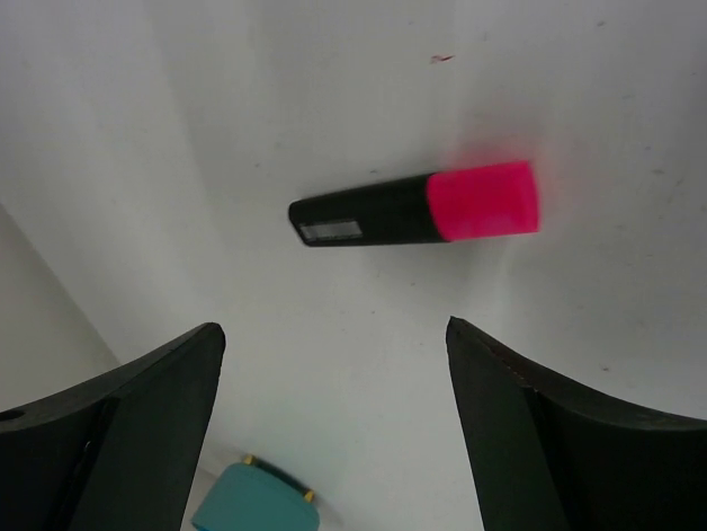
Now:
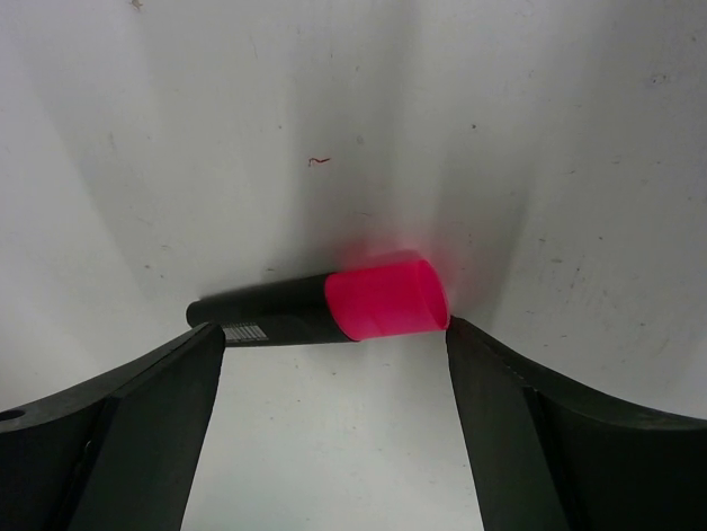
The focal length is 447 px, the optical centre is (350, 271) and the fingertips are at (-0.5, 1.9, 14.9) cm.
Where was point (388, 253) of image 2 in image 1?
[495, 157]
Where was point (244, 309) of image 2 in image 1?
[346, 205]
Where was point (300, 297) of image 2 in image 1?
[401, 195]
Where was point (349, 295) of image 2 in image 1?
[449, 196]
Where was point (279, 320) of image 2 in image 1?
[377, 217]
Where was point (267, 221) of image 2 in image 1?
[380, 121]
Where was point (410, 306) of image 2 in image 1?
[508, 209]
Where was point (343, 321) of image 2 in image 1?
[440, 221]
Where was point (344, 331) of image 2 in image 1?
[439, 231]
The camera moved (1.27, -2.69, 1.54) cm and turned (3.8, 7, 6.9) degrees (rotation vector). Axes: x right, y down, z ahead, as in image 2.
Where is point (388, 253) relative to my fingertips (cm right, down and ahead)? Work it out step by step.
Match in image 1: (495, 157)
Lens distortion: small
With the camera's turn undone = (495, 157) rotated by (-3.8, -7, -6.9) degrees = (423, 178)
Disparity in y = 178 - 253 = -75 px
Pixels from centre = 178 - 271 = -93 px
Depth = (focal length * move down - pixels from centre * move ahead) / disparity = (447 * (-2.69) - (-93) * 1.54) / (-75) = (-1202.43 - (-143.22)) / (-75) = -1059.21 / (-75) = 14.1 cm
Right of the camera = (x - centre x) * depth / focal length = (388 - 350) * 14.1 / 447 = 1.2 cm
Down from the camera = (y - centre y) * depth / focal length = (253 - 271) * 14.1 / 447 = -0.6 cm
Offset = (right, down, depth) - fingertips = (1.2, -0.6, 14.1) - (-0.5, 1.9, 14.9) = (1.7, -2.5, -0.8) cm
Between the fingers? no
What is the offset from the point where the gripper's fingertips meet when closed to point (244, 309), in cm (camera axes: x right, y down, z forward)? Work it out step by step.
Match in image 1: (346, 205)
Lens distortion: small
With the camera's turn undone = (346, 205) rotated by (-3.8, -7, -6.9) degrees = (285, 239)
Disparity in y = 239 - 309 = -70 px
Pixels from centre = 239 - 271 = -32 px
Depth = (focal length * move down - pixels from centre * move ahead) / disparity = (447 * (-2.69) - (-32) * 1.54) / (-70) = (-1202.43 - (-49.28)) / (-70) = -1153.15 / (-70) = 16.5 cm
Right of the camera = (x - centre x) * depth / focal length = (244 - 350) * 16.5 / 447 = -3.9 cm
Down from the camera = (y - centre y) * depth / focal length = (309 - 271) * 16.5 / 447 = 1.4 cm
Offset = (right, down, depth) - fingertips = (-3.9, 1.4, 16.5) - (-0.5, 1.9, 14.9) = (-3.4, -0.5, 1.6) cm
Between the fingers? maybe
